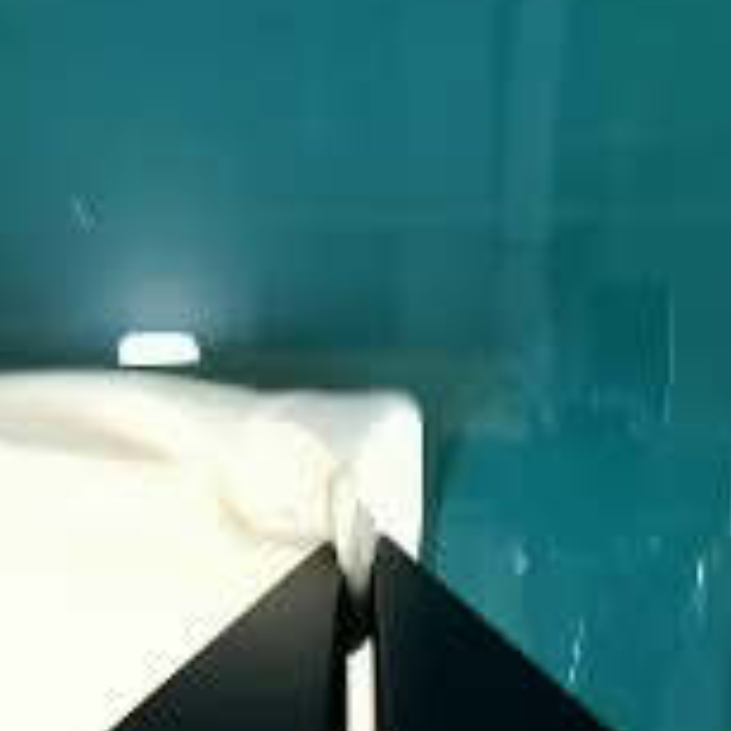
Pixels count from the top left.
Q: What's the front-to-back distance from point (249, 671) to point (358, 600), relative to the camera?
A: Approx. 2.8 cm
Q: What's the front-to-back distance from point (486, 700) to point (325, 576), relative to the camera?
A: Approx. 3.5 cm
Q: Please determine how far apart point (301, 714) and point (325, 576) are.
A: Approx. 4.0 cm
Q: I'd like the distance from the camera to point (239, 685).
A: Approx. 11.3 cm
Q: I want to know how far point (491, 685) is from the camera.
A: Approx. 11.6 cm
